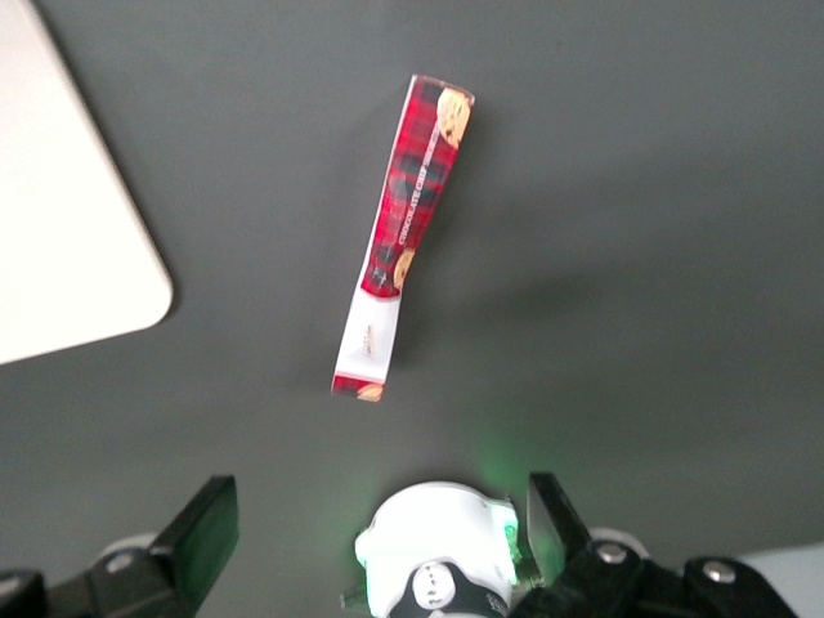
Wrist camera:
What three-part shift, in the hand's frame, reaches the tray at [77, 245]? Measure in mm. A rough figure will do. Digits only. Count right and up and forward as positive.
[-281, 68, 286]
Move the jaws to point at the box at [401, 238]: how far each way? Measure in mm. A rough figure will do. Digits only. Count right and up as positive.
[3, 74]
